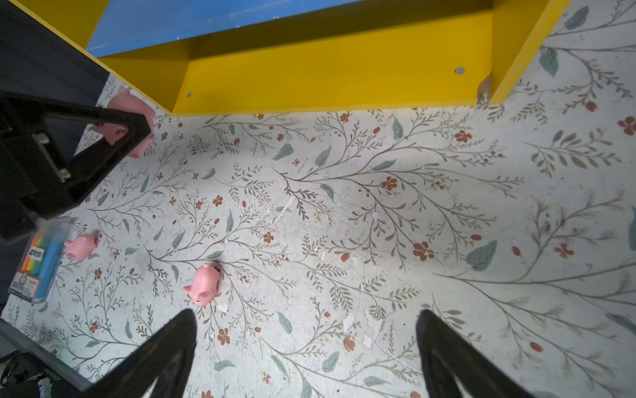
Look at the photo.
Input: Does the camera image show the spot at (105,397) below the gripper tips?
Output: yes
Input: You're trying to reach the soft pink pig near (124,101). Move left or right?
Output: left
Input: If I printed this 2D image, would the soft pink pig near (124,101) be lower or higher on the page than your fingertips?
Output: higher
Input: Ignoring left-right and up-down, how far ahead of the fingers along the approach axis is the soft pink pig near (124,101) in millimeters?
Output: 132
